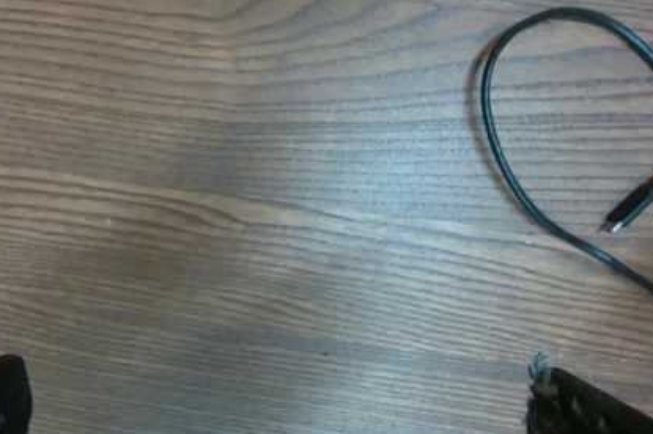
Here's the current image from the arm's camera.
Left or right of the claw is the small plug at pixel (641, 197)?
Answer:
right
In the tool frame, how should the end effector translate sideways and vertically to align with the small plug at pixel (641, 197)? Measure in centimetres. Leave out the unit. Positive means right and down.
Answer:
(19.5, 4.6)
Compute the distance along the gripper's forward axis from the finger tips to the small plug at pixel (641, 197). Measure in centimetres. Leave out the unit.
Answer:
18.3
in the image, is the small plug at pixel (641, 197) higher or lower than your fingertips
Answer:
higher
